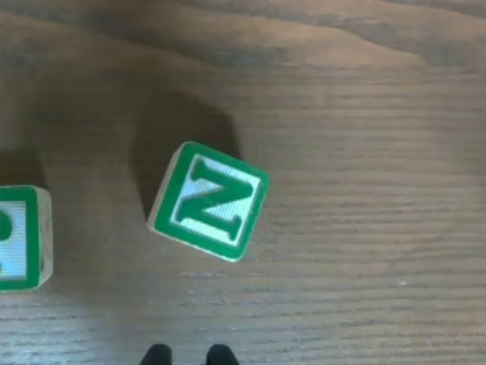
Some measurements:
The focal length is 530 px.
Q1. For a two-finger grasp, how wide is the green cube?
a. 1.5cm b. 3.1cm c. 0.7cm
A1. b.

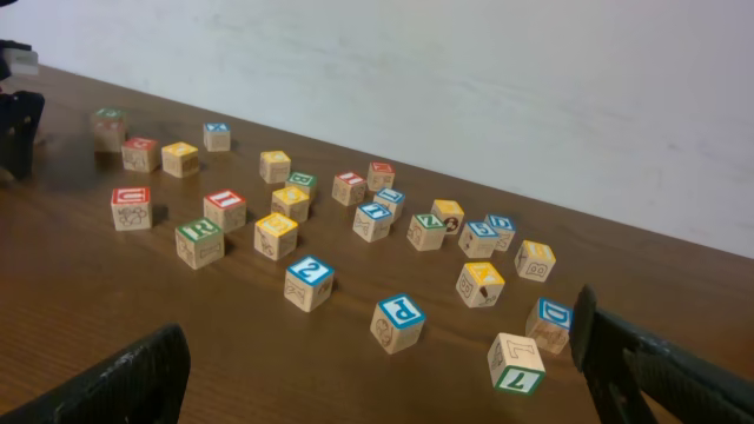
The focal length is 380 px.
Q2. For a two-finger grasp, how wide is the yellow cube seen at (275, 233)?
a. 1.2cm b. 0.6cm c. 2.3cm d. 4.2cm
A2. d.

